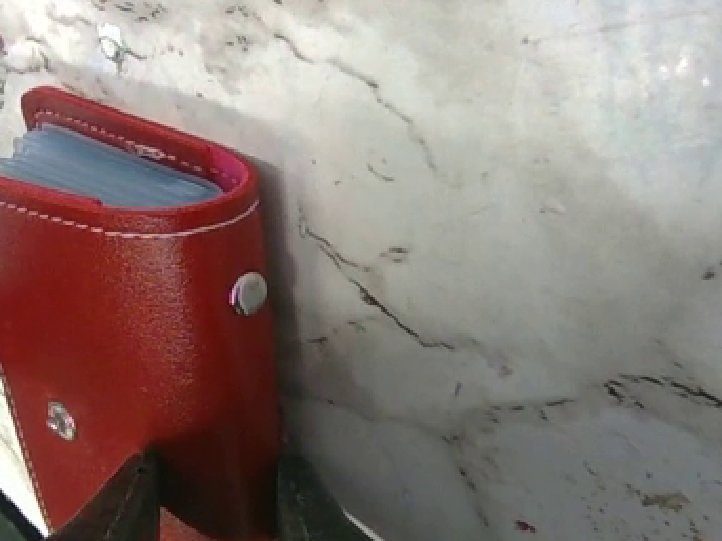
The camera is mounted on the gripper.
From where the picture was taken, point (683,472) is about 94 mm away.
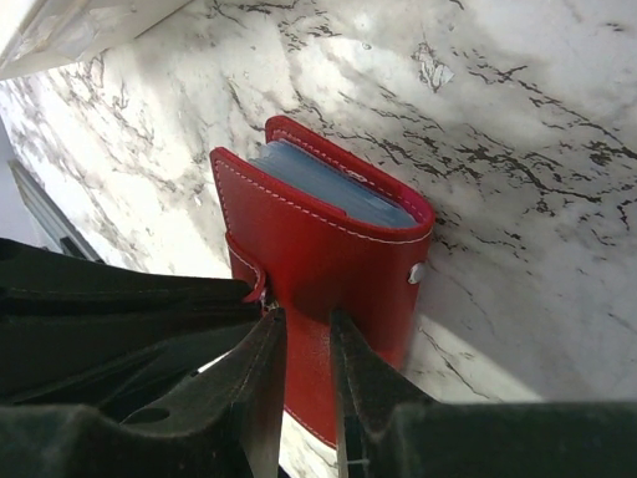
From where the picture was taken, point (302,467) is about 286 mm away.
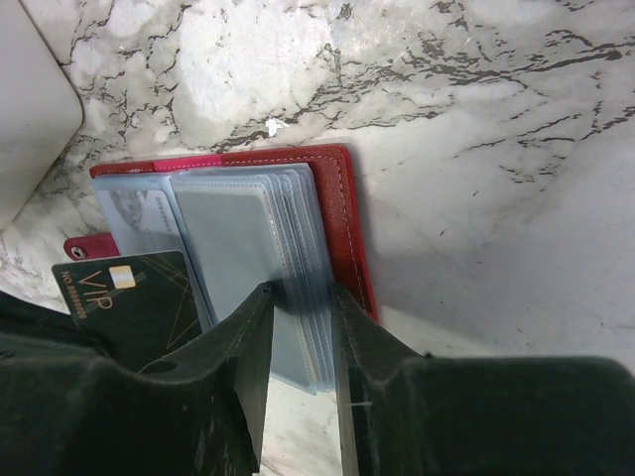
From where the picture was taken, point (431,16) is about 98 mm away.
